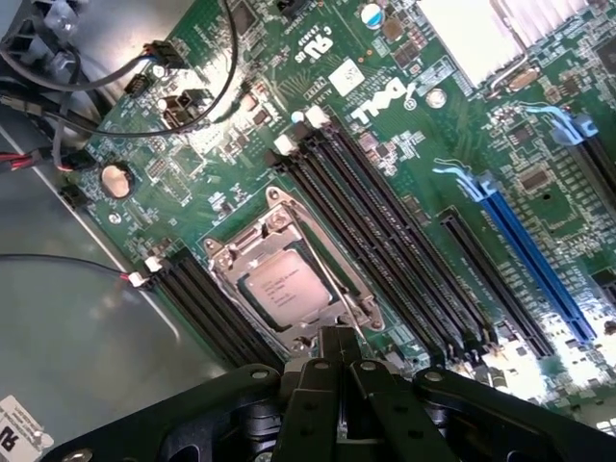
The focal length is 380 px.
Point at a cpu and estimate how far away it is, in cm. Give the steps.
Location: (286, 285)
Endpoints: (265, 261), (309, 316)
Span in pixels = √((309 - 265)² + (316 - 261)²) = 70 px
Actual span ≈ 4.2 cm
Depth = focal length × actual span / span in pixels = 380 × 4.2 / 70 = 22.8 cm
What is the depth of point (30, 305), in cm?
20.2
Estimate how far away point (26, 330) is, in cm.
19.4
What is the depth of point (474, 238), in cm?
18.6
